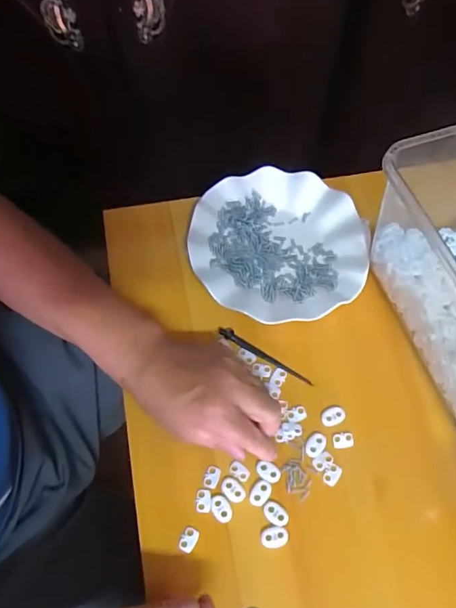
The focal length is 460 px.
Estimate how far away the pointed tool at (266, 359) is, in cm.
45.2
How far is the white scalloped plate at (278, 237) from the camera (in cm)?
48.5
